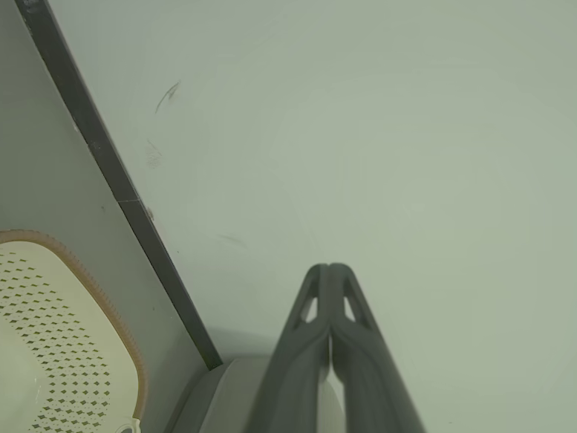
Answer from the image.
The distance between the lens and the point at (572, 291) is 54.8 centimeters.
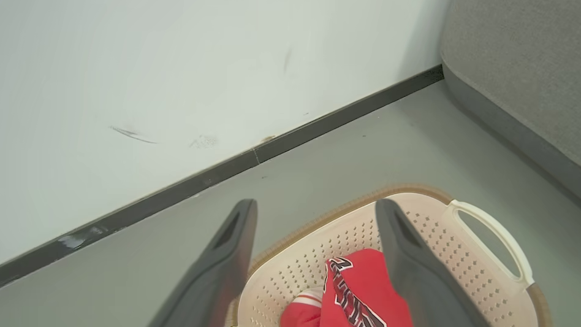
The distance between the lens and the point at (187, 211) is 56.9 centimeters.
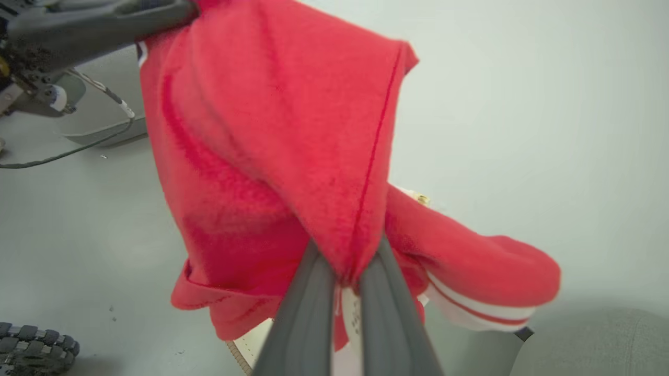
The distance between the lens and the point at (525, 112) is 39.7 centimeters.
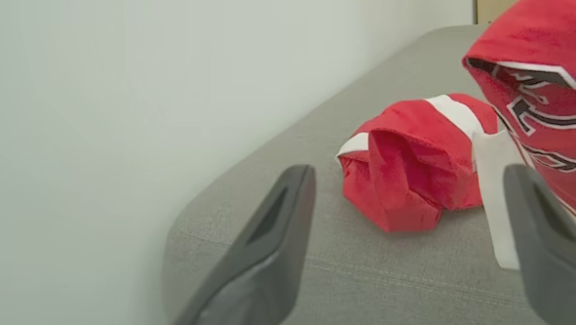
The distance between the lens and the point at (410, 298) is 43.9 centimeters.
